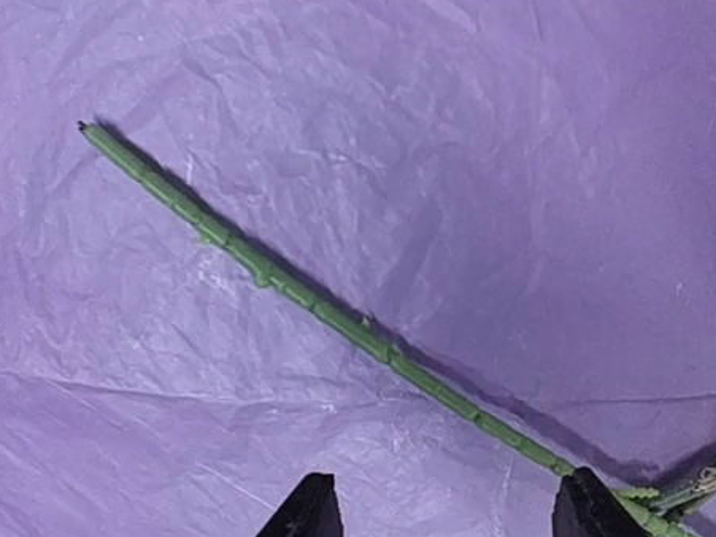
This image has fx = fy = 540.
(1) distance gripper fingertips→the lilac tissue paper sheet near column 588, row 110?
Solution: Estimated at 93 mm.
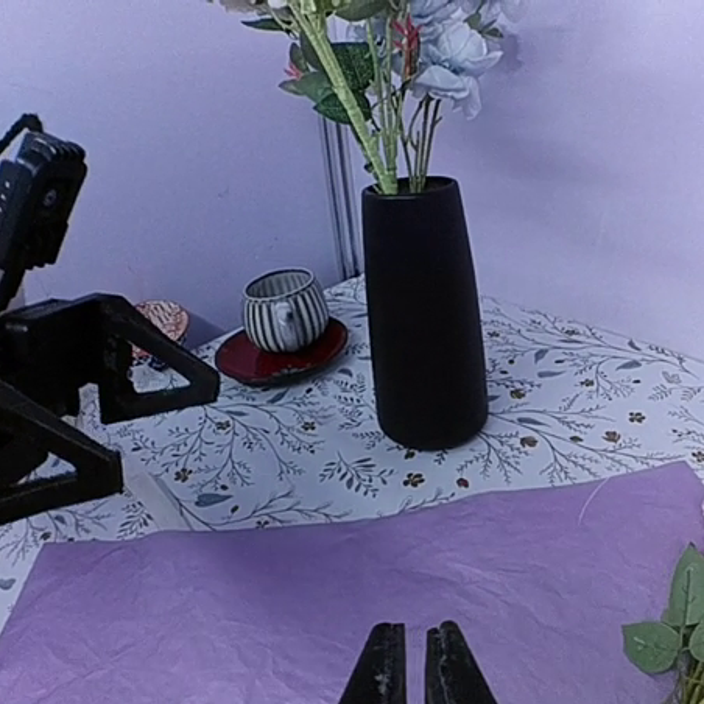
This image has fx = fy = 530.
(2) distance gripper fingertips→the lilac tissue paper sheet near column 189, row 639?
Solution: Estimated at 271 mm.
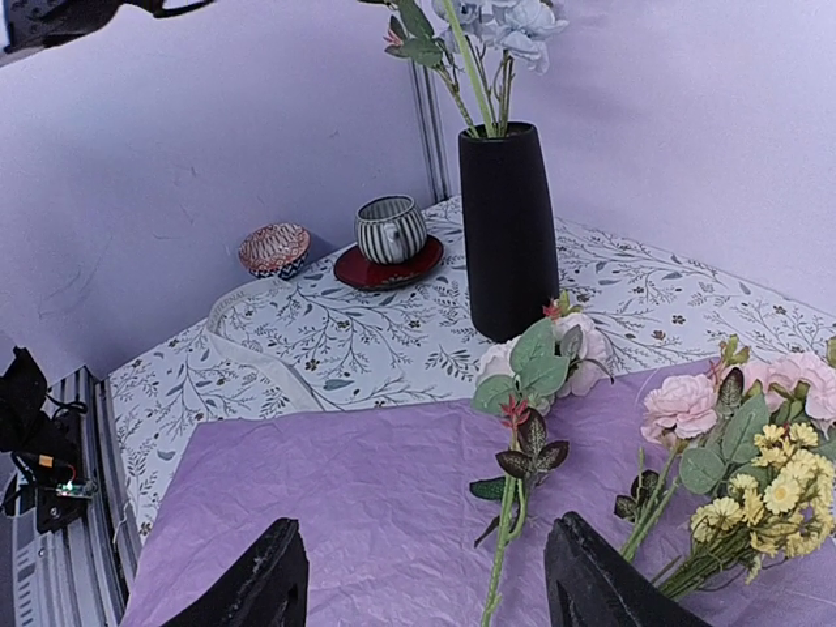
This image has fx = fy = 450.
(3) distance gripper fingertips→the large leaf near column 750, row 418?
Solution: Estimated at 280 mm.
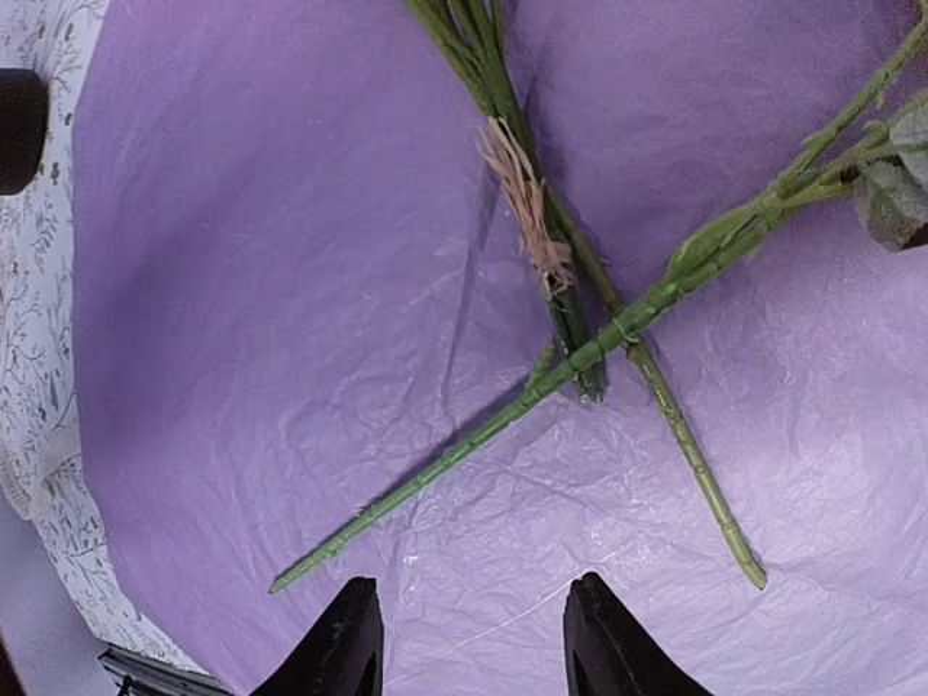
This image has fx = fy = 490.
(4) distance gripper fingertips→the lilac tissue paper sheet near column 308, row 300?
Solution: Estimated at 117 mm.
